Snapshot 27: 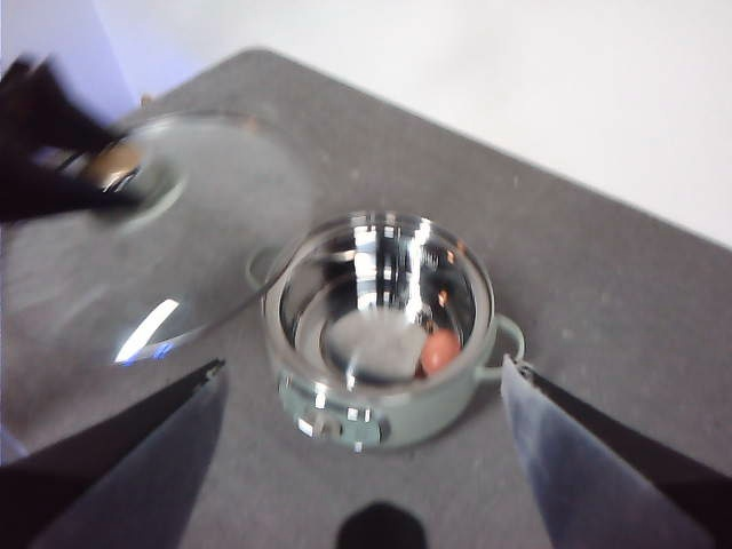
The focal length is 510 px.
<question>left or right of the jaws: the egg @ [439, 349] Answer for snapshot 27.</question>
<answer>right</answer>
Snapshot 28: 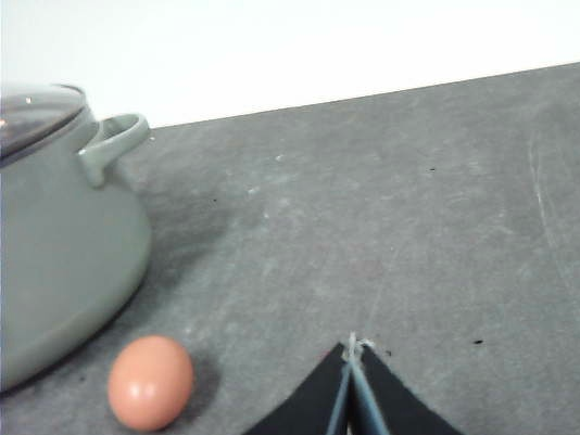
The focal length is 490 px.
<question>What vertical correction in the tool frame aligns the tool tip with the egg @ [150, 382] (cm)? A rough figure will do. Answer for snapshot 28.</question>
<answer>8 cm down</answer>
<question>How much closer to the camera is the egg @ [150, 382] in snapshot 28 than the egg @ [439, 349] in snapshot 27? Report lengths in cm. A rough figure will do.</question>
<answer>29 cm</answer>
